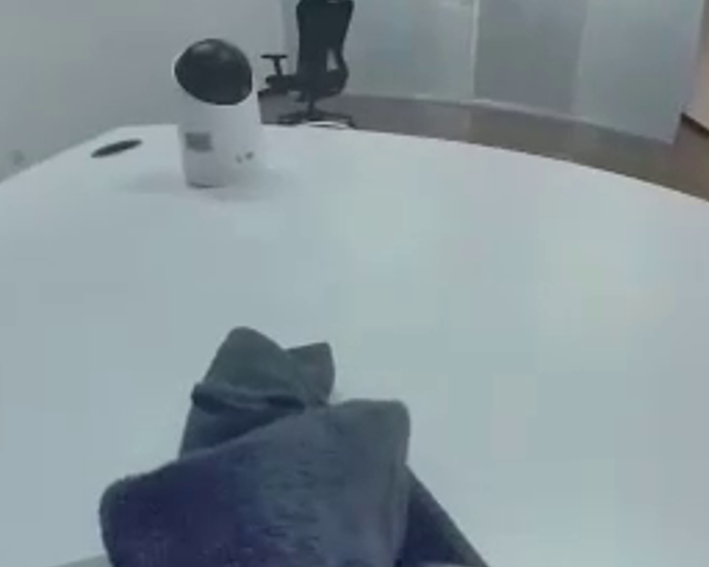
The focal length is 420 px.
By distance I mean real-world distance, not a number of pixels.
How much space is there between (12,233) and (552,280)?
15.18 inches

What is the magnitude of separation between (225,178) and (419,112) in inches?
150.16

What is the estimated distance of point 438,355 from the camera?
167mm

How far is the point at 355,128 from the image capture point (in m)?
3.248

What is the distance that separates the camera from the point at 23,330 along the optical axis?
0.574ft

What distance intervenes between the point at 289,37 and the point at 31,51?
2.863 meters

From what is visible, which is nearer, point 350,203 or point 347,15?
point 350,203

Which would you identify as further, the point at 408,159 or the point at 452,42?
the point at 452,42

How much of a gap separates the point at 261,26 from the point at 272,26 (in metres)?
0.185

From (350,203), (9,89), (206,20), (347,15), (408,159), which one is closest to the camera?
(350,203)

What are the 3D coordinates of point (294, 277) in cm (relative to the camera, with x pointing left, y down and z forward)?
(3.0, -0.3, 21.2)

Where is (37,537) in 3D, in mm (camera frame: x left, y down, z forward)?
(97, 77, 91)

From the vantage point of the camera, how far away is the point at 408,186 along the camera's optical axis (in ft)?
1.058

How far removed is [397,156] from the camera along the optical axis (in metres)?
0.386

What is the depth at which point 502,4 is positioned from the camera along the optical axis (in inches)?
141.44

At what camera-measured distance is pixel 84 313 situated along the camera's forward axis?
0.613 feet

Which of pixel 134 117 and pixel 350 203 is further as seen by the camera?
pixel 134 117

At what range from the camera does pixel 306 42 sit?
2.707 meters

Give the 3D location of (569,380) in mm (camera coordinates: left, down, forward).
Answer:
(-86, 35, 158)

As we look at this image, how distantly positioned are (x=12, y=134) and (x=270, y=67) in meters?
2.885

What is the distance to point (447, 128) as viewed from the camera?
3.312 metres

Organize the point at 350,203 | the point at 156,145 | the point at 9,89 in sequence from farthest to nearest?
the point at 9,89 → the point at 156,145 → the point at 350,203

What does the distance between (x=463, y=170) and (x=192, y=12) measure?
386.0cm
